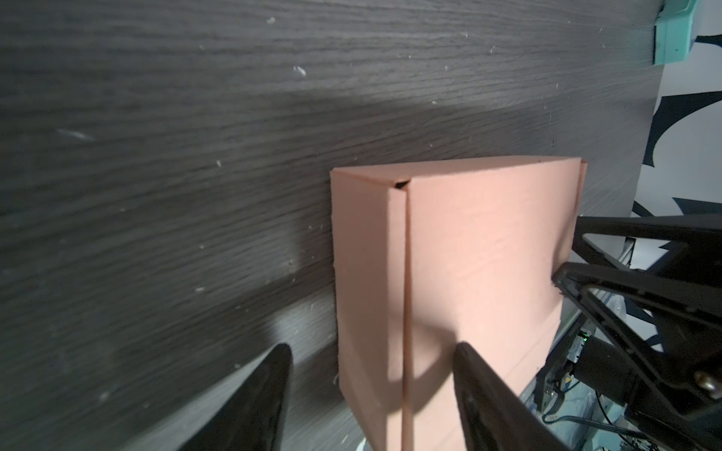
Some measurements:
gripper aim correction toward the paper box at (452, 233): 29 mm right, 43 mm up
forward gripper travel left to the paper box: 13 mm
